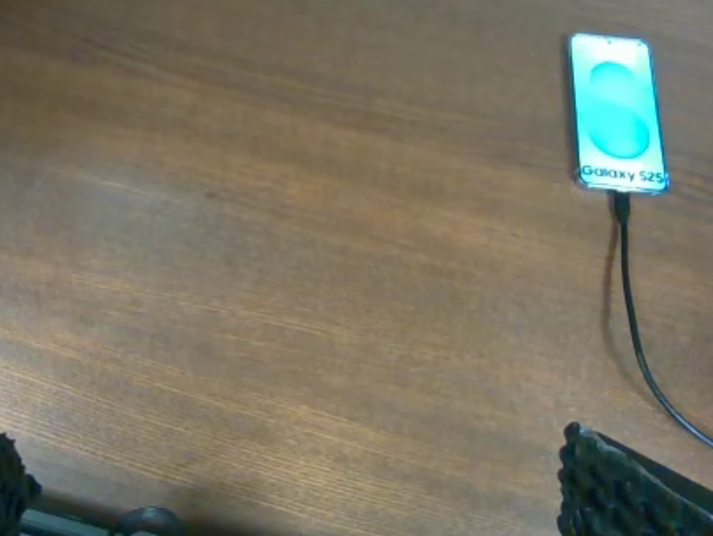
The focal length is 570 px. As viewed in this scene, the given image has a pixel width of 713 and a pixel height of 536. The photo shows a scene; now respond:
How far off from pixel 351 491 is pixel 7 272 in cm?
28.0

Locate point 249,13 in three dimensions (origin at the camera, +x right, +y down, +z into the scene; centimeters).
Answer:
(-9.3, -21.9, 48.1)

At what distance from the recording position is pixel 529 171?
466 millimetres

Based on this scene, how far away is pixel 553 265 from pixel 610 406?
10.6 centimetres

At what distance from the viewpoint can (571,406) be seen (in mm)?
409

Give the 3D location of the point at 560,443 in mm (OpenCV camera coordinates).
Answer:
(136, 118, 400)

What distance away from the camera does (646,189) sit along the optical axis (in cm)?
47.0

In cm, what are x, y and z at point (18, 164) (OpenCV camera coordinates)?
(-25.6, -7.8, 40.7)

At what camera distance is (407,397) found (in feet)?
1.29

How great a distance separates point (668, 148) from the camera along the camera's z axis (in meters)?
0.49

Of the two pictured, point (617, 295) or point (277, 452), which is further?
point (617, 295)

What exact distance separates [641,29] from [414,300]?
0.34m

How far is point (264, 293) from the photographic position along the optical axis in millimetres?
403

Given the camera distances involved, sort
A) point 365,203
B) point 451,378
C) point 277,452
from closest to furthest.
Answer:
point 277,452, point 451,378, point 365,203

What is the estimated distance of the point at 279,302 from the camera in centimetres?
40.3

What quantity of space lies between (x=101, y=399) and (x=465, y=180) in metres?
0.31

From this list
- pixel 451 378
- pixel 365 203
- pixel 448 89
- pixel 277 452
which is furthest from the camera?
pixel 448 89

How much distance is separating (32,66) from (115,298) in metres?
0.21

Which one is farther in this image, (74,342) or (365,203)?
(365,203)

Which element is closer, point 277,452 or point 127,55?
point 277,452

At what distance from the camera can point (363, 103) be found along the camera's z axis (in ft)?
1.53

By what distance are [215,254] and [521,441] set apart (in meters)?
0.25

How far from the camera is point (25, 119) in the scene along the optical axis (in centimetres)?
42.0
